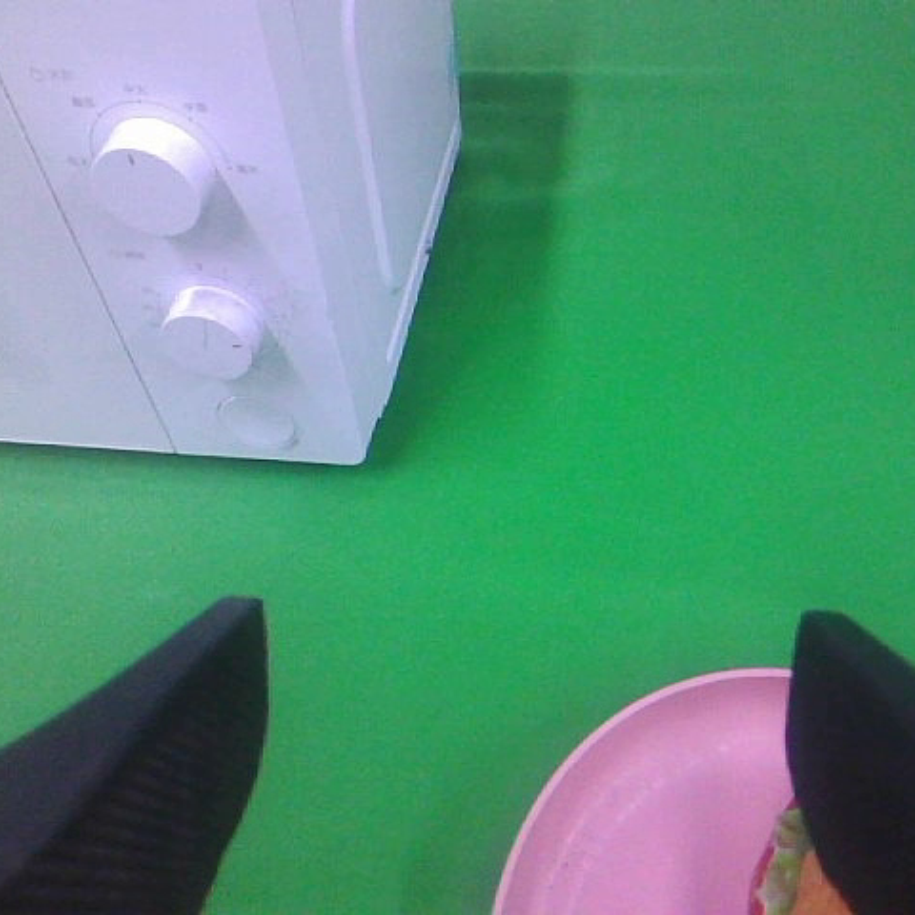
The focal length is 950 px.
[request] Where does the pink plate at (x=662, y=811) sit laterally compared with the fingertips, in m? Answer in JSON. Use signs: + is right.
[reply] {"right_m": 0.049}
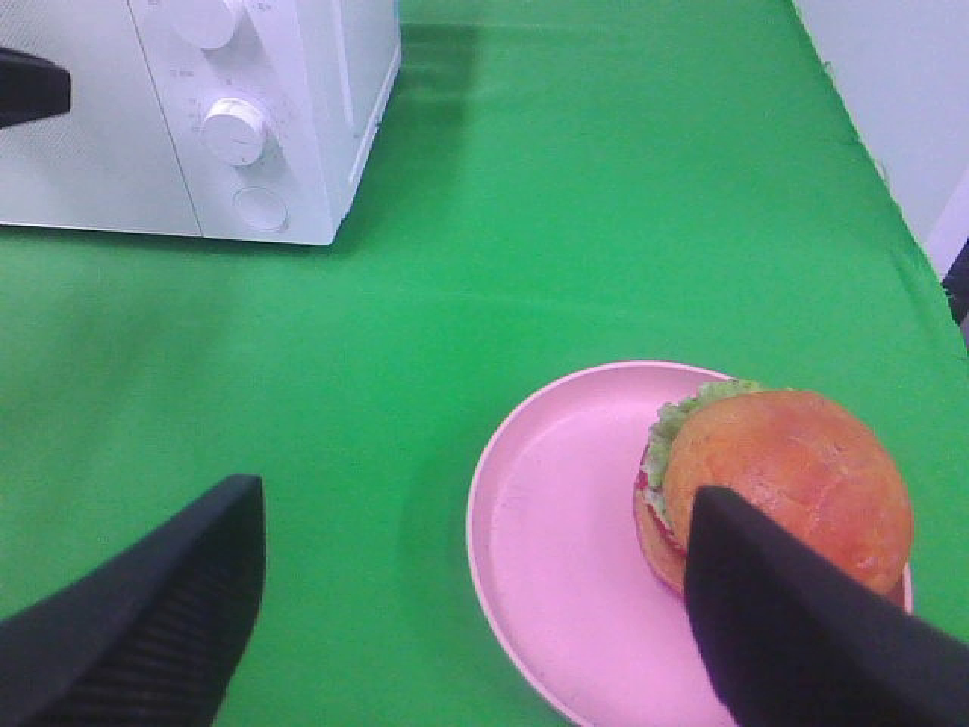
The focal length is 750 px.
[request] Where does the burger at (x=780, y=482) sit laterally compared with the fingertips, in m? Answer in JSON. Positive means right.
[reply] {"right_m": 0.115}
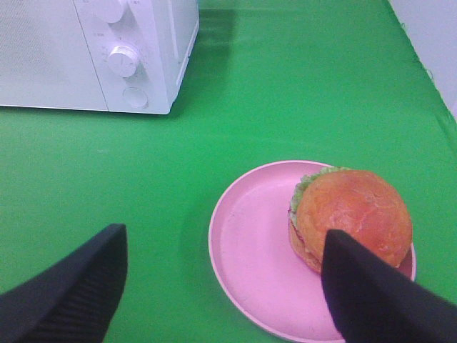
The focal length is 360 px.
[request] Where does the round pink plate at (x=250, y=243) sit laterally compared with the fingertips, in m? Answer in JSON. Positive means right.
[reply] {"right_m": 0.028}
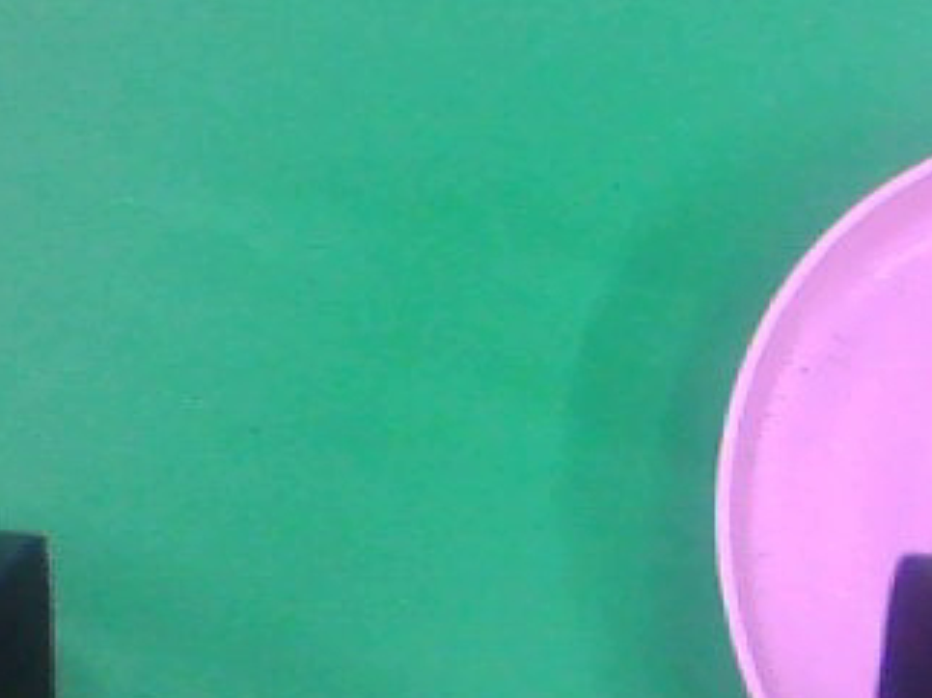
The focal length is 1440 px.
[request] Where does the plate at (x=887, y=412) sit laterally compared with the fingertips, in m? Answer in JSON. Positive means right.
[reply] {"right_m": 0.103}
